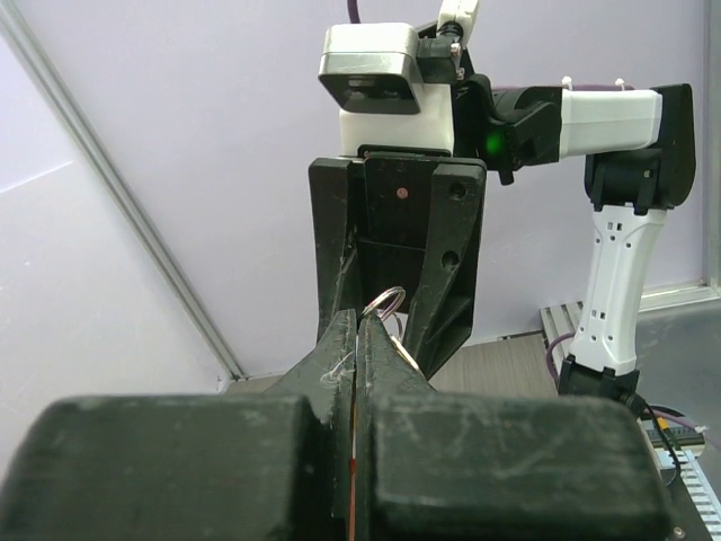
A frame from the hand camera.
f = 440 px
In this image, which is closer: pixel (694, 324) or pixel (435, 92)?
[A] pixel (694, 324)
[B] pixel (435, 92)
B
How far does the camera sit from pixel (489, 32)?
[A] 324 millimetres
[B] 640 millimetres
B
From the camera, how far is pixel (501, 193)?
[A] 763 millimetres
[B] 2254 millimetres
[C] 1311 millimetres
A
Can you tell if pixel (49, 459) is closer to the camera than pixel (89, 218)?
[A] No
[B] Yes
B
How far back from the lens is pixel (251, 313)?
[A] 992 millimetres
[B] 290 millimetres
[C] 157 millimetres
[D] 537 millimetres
A
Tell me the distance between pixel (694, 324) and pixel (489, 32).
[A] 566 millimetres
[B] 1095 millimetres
A
